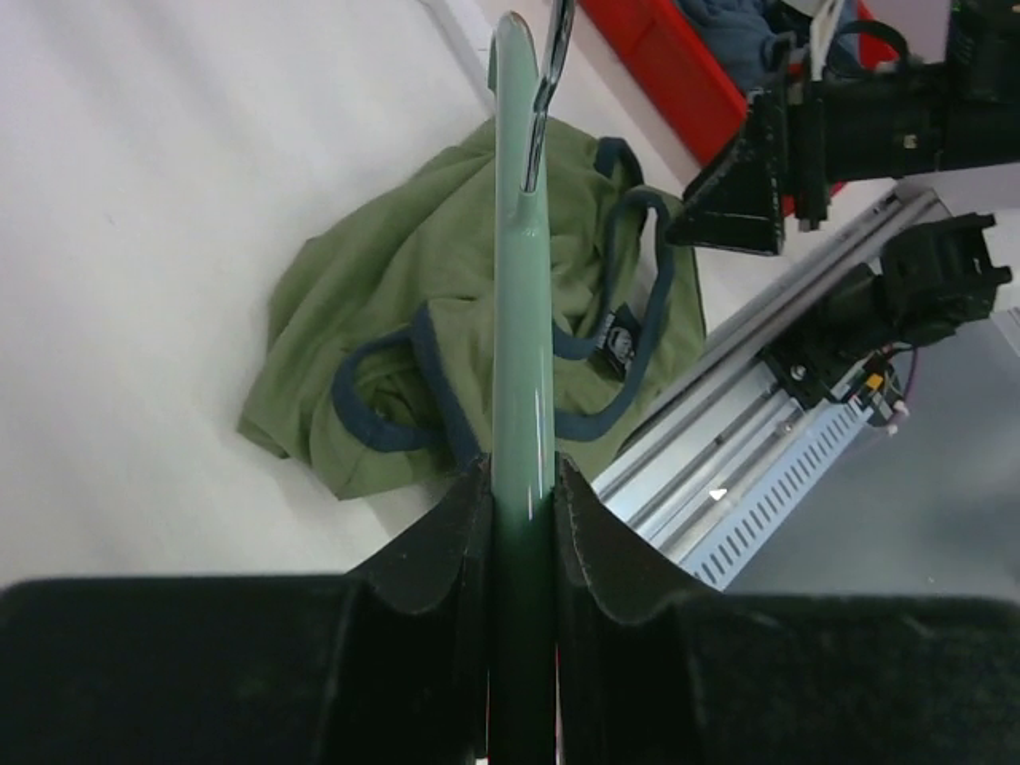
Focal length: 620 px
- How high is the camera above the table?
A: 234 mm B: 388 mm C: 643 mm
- B
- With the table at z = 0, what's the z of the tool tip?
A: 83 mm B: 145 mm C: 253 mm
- C
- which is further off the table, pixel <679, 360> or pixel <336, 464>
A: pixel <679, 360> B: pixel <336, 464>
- B
